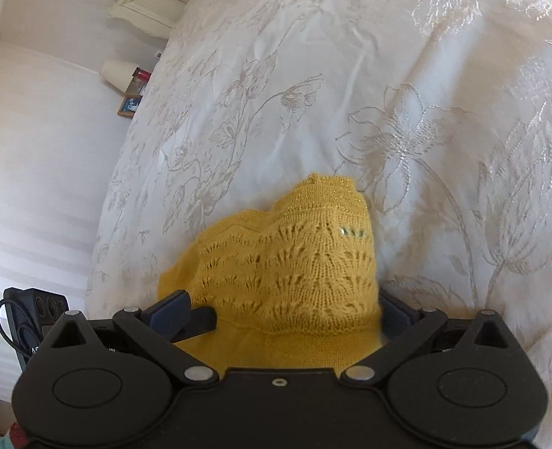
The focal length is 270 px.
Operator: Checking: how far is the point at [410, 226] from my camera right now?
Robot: 10.1 cm.
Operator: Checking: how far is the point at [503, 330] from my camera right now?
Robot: 6.0 cm.
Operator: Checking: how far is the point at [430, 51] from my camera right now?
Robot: 10.4 cm.
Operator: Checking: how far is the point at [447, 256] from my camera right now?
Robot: 8.7 cm.
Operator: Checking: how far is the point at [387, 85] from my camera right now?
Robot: 12.2 cm.
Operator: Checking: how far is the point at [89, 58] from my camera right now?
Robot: 102.5 cm.
